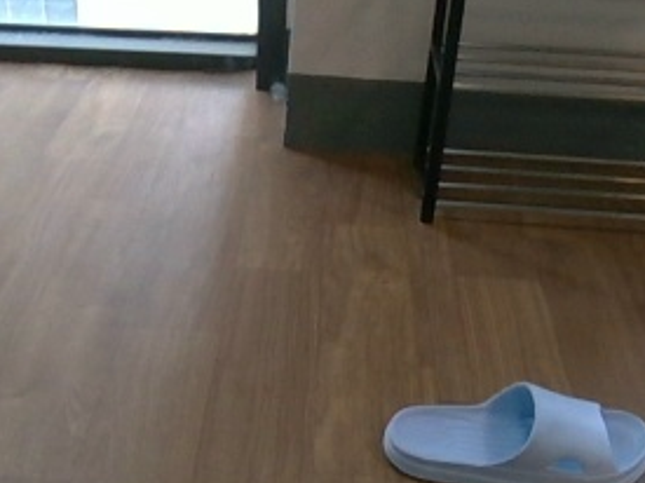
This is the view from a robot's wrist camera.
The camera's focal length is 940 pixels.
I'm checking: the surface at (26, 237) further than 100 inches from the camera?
nope
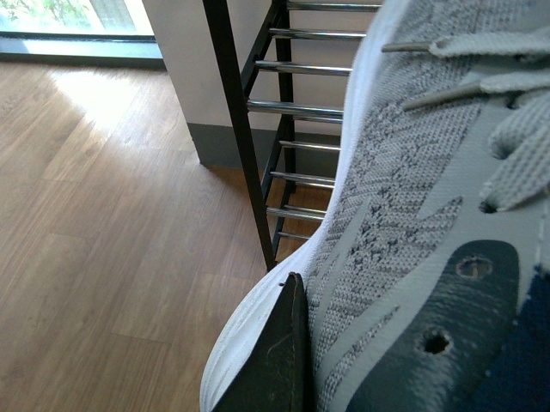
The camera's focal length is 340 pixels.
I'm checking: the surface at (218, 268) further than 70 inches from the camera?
nope
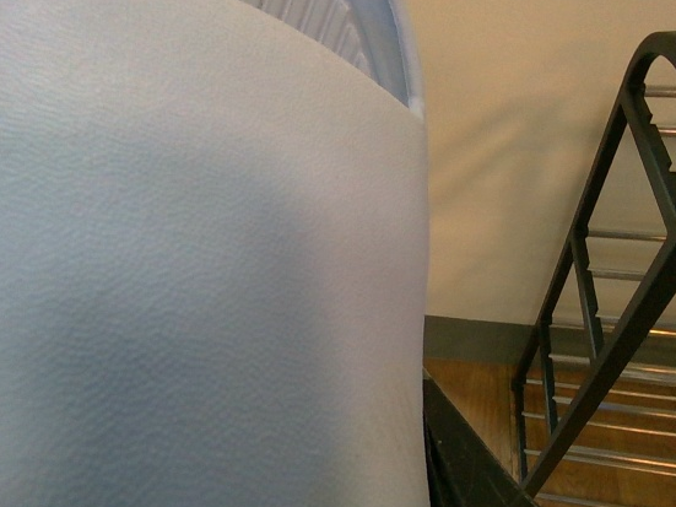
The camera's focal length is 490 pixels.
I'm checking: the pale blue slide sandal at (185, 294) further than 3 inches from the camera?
nope
